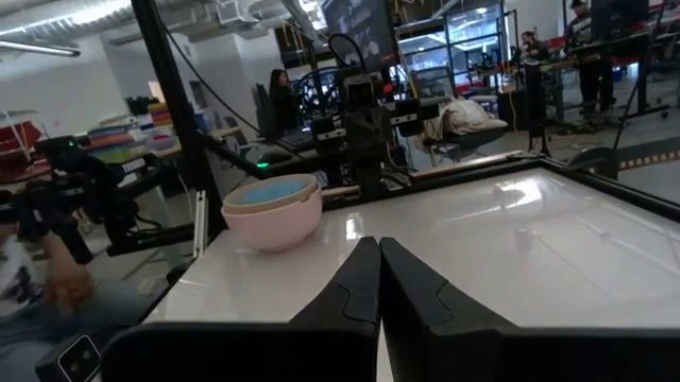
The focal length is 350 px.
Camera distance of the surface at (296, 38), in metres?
The surface at (296, 38) sits about 4.729 metres away.
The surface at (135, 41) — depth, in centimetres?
Its depth is about 415.0 centimetres.
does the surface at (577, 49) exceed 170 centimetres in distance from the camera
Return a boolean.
true
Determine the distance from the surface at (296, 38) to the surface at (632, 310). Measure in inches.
The distance is about 197.8 inches.
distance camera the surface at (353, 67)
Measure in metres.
Maybe 0.585 metres.
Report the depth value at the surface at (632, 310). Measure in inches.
12.2 inches.
